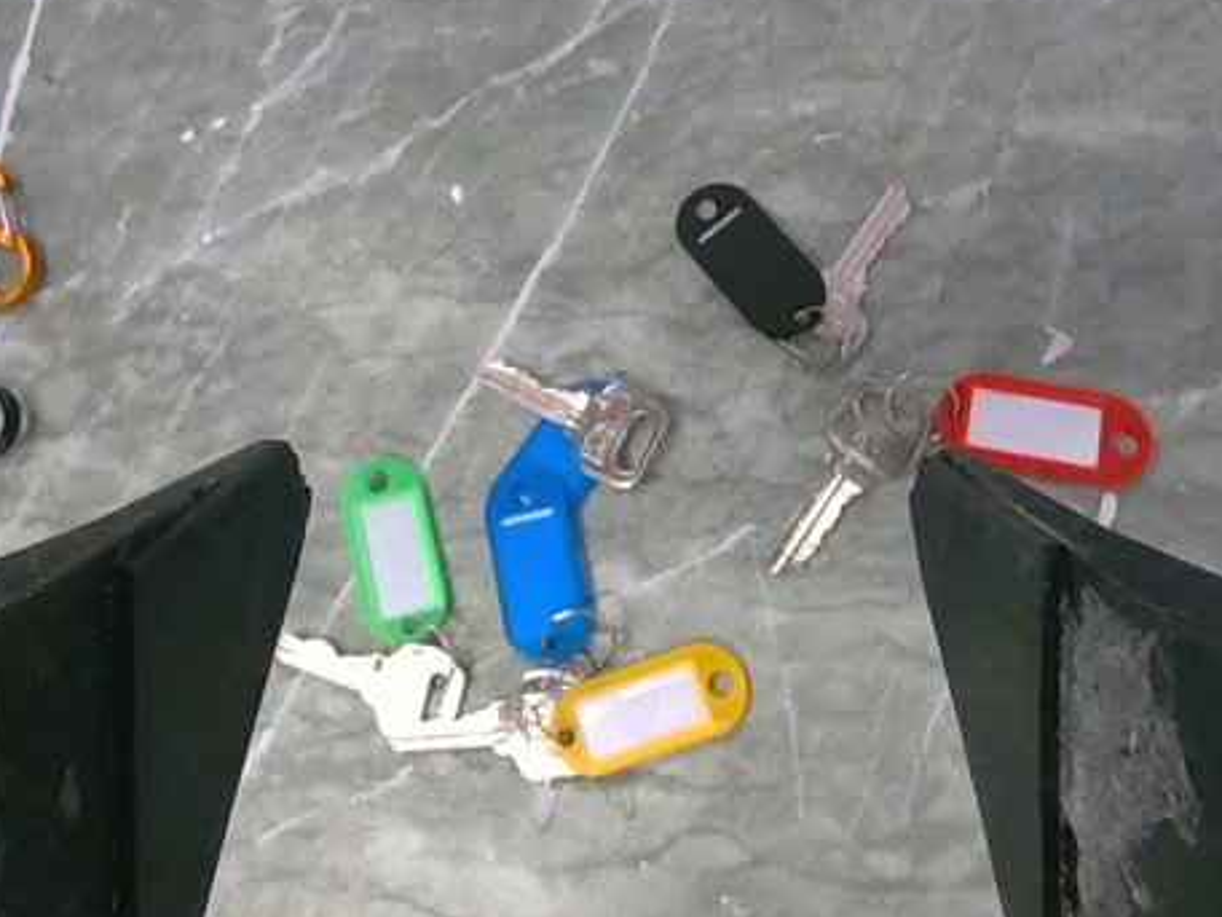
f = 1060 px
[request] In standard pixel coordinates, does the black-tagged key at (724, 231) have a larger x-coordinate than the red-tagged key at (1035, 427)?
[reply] no
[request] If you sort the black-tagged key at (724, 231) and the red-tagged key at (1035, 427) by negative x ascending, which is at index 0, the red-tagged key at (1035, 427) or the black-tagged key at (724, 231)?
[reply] the red-tagged key
